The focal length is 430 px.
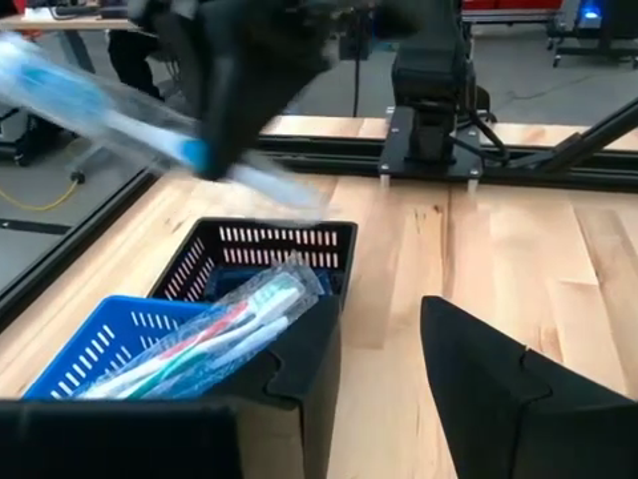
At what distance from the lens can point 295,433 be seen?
0.191ft

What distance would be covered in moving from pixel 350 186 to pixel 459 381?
1.542ft

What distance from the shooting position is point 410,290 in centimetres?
39.1

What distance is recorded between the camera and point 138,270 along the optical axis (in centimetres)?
45.0

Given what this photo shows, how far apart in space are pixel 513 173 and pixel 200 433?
21.09 inches

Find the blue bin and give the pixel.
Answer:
(116,359)

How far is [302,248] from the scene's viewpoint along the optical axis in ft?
1.342

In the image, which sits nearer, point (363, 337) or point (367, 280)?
point (363, 337)

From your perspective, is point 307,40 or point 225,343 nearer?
point 307,40

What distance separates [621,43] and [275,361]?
411.4cm

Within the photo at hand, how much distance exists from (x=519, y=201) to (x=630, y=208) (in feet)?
0.392

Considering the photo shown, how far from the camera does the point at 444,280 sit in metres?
0.397

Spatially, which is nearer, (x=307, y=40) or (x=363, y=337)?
(x=307, y=40)

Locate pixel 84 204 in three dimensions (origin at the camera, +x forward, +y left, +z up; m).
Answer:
(2.195, 1.159, 0.174)

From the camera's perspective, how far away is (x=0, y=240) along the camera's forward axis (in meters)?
2.015

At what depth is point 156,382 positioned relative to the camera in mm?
281

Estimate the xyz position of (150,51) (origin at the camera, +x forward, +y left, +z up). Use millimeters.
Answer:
(2582, 982, 1104)

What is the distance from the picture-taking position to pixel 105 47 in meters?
2.750
